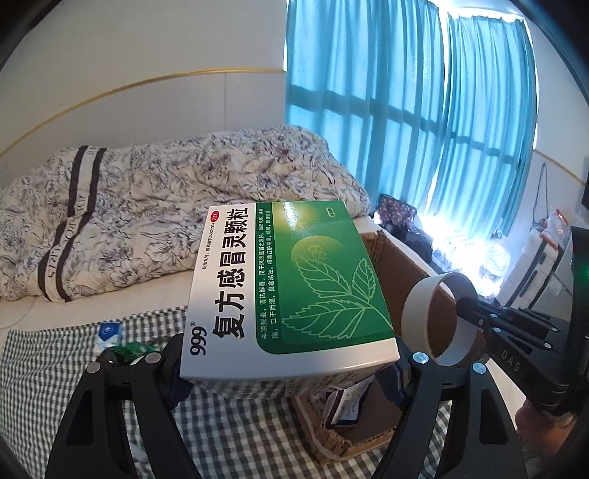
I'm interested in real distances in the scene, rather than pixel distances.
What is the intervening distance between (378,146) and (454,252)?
99.0cm

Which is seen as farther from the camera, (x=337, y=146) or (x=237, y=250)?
(x=337, y=146)

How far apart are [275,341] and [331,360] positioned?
0.019 m

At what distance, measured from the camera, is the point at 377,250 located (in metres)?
0.371

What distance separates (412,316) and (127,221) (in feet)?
2.408

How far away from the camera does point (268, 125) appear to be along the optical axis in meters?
1.128

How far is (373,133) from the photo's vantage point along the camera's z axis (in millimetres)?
1451

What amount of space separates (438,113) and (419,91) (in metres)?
0.349

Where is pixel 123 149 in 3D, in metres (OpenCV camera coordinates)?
(-0.708, -0.448, 0.726)

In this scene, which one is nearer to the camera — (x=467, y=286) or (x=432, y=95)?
(x=467, y=286)

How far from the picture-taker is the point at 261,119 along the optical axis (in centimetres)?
109.1

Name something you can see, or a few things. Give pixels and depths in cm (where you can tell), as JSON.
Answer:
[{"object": "open cardboard box", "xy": [398, 265], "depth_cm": 33.5}, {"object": "floral quilt", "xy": [147, 206], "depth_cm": 62.2}, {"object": "tape roll", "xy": [416, 317], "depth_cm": 13.7}, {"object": "checked cloth", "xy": [44, 369]}]

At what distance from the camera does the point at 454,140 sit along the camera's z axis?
4.958ft

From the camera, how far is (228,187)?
2.120ft

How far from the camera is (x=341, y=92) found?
3.826ft

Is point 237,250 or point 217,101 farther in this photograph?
point 217,101

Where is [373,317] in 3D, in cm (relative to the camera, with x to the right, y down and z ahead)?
(3.0, 2.2, 7.3)

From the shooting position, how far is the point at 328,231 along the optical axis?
0.329 ft
